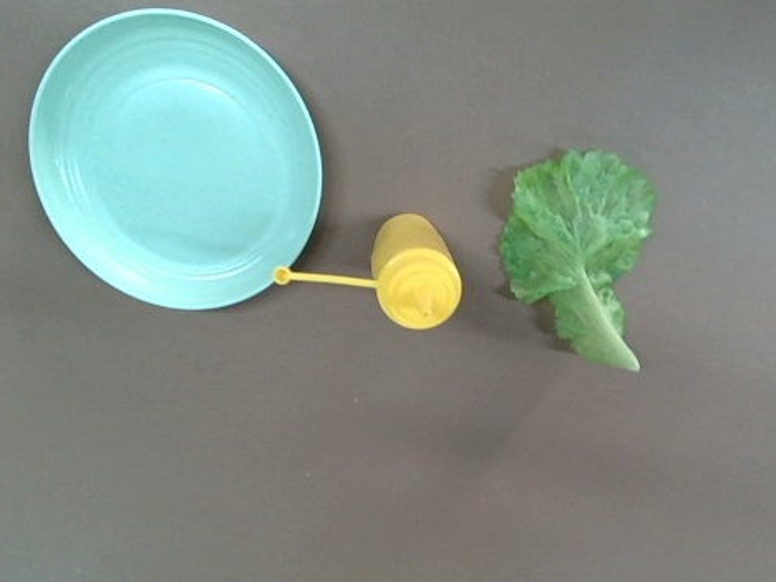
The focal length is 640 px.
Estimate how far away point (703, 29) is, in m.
0.447
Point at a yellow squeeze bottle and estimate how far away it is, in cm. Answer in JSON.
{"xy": [417, 272], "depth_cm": 35.2}
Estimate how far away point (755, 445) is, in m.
0.572
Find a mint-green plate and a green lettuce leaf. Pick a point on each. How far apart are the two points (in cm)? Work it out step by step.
Mint-green plate: pixel (178, 156), depth ≈ 45.8 cm
Green lettuce leaf: pixel (577, 237), depth ≈ 47.7 cm
Gap across the image ≈ 29.6 cm
Depth gap = 47.7 − 45.8 = 1.9 cm
Total distance = √(gap across the image² + depth gap²) = √(29.6² + 1.9²) = 29.7 cm
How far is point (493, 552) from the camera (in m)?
0.603
